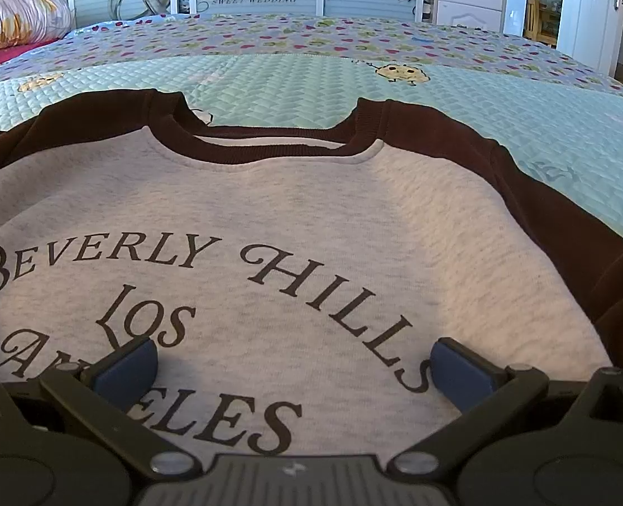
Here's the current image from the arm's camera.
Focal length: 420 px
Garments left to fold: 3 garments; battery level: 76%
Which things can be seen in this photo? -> A two-tone sweatshirt, a pale green quilted cover, a patterned fabric behind it, part of a colourful pillow, white furniture and the dark gripper are in view.
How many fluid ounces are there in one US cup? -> There are 8 US fluid ounces in one US cup.
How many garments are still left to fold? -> 3 garments
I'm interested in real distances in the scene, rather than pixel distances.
How far apart, point to point, are point (x=321, y=216) and point (x=233, y=83)? No need to be exact. -> 312 mm.
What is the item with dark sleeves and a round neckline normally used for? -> It is worn on the upper body to keep warm.
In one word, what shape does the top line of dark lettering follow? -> Arch
